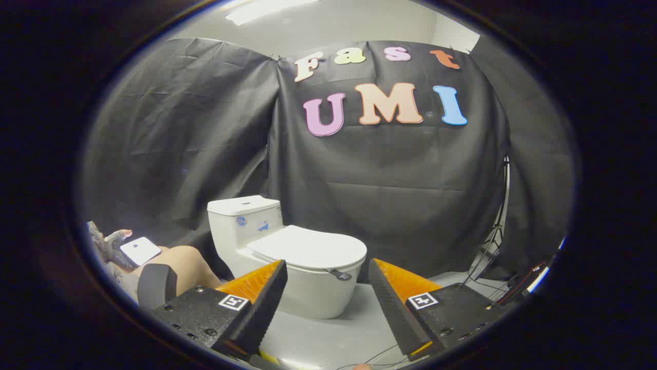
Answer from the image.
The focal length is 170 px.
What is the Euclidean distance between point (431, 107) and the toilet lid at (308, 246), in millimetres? 1029 mm
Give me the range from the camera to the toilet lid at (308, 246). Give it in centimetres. 57.3 cm
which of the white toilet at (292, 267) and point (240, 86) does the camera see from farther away point (240, 86)
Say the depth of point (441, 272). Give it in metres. 0.712 m
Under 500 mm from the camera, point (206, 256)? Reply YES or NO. NO
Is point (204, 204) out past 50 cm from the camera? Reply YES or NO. YES
